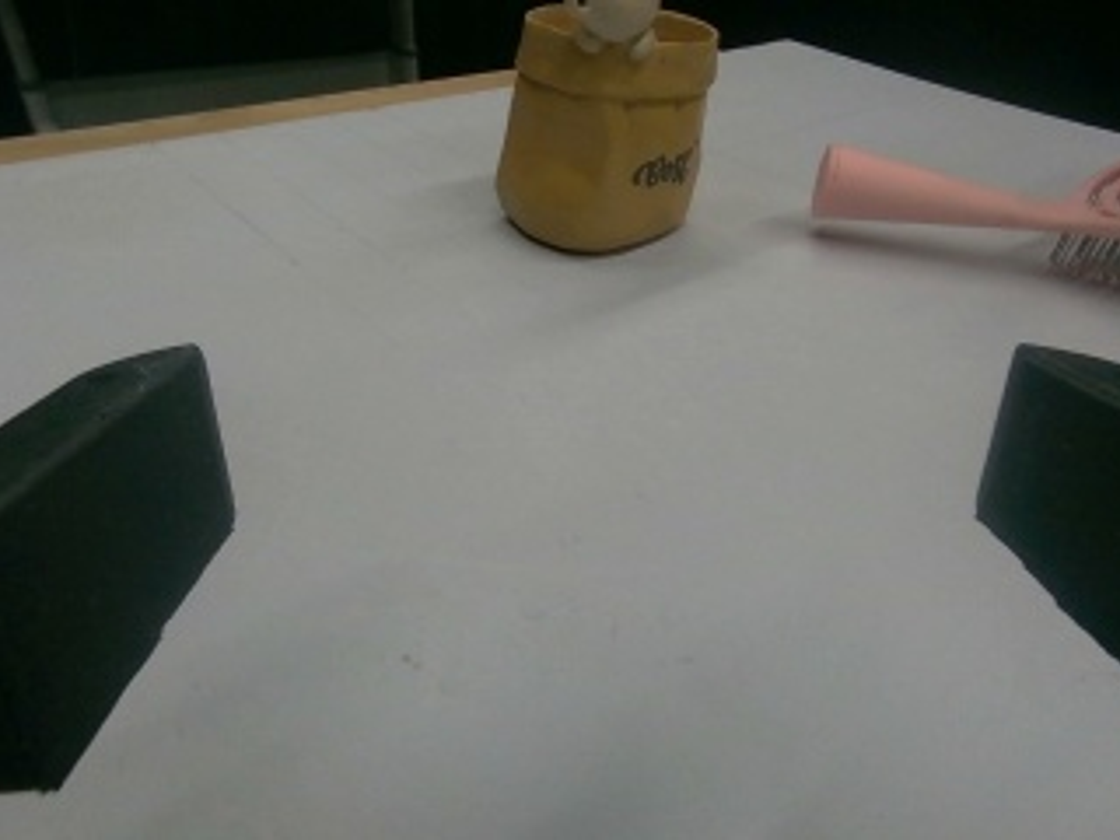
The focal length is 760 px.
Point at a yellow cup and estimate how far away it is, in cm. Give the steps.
Location: (600, 155)
Endpoints: (584, 249), (620, 46)
Apparent span = sqrt((620 - 584)^2 + (249 - 46)^2) = 206 px
Real span ≈ 7.2 cm
Depth = focal length * real span / apparent span = 760 * 7.2 / 206 = 26.6 cm
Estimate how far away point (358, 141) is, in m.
0.388
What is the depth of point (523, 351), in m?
0.246
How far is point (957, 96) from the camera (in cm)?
55.1
